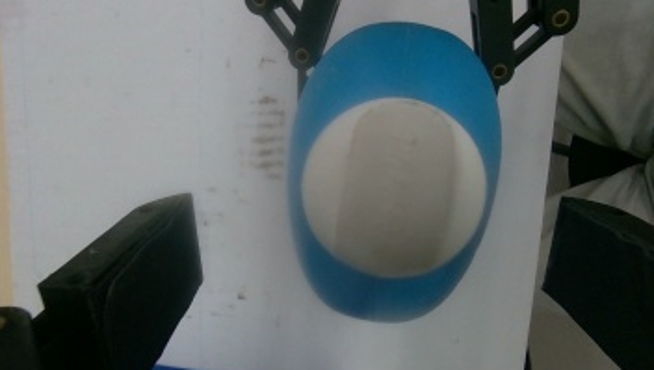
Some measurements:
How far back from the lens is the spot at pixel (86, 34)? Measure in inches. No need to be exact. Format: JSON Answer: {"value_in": 15}
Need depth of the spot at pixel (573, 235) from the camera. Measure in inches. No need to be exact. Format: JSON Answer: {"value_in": 3}
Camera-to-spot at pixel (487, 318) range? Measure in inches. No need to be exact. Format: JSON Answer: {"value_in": 13}
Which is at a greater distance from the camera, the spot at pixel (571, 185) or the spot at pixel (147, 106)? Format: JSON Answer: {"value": "spot at pixel (571, 185)"}
